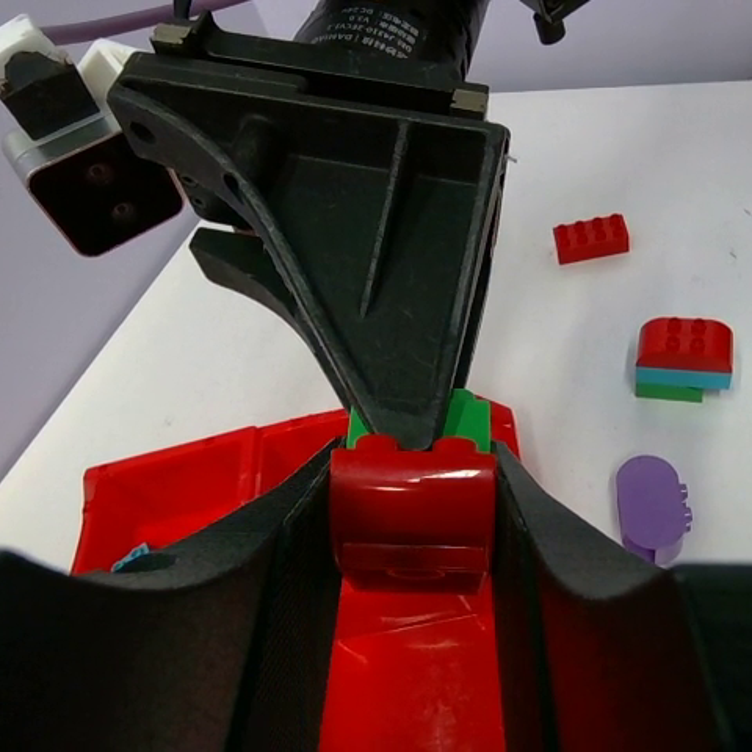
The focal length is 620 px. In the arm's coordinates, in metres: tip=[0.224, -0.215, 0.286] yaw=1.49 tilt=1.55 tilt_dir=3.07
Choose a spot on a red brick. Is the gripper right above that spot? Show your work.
Red brick: pixel (414, 514)
Going straight down, the gripper lands at: (418, 452)
Offset right in the image ≈ 0.006 m
Offset up in the image ≈ -0.026 m
Image right, in the arm's axes = (cos(yaw), sin(yaw)) = (cos(1.49), sin(1.49)) = (0.081, 0.997)
Image up, in the arm's axes = (-sin(yaw), cos(yaw)) = (-0.997, 0.081)
Move = offset right × image right + offset up × image up = 0.006 × (0.081, 0.997) + (-0.026) × (-0.997, 0.081) = (0.026, 0.004) m
New position = tip + move = (0.224, -0.215) + (0.026, 0.004) = (0.250, -0.211) m
Length of the move = √(0.026² + 0.004²) = 0.026 m
Lined up (within 0.02 m)? 0.026 ≥ 0.02, so no
